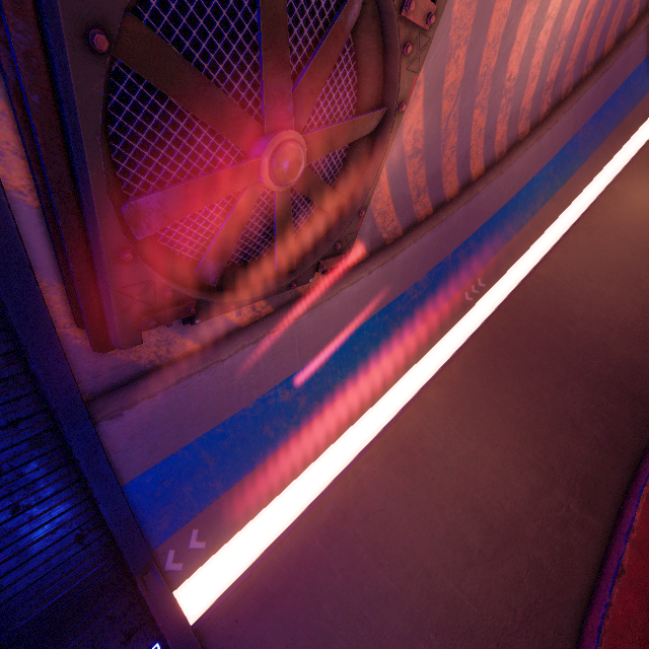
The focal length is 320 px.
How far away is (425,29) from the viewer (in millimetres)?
5180

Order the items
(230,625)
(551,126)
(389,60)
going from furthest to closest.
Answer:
(551,126), (230,625), (389,60)

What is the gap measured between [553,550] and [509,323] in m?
7.77

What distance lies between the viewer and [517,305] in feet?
45.3

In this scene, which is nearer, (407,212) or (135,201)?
(135,201)

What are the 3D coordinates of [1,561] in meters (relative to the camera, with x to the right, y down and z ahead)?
(-4.94, 3.62, 4.96)

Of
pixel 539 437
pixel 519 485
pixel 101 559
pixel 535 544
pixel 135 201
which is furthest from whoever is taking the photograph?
pixel 539 437

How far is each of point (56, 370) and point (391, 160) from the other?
28.7ft

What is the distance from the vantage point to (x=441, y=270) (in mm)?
12938

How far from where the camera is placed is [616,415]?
11312 mm

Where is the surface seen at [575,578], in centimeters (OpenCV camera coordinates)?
(652, 660, 843)

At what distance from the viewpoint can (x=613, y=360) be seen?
40.9 ft

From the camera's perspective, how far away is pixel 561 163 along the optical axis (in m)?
16.0

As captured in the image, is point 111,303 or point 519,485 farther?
point 519,485

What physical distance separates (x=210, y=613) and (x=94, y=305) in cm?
657

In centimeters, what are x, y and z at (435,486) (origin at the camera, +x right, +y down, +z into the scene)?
(322, 469, 941)

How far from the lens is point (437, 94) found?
338 inches

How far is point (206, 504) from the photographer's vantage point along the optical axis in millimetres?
7367

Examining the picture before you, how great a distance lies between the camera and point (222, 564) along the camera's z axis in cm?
745

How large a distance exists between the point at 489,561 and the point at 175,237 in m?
10.5

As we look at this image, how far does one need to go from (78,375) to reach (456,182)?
13.2m

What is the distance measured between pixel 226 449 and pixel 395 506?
4831mm

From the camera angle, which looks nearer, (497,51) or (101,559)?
(101,559)
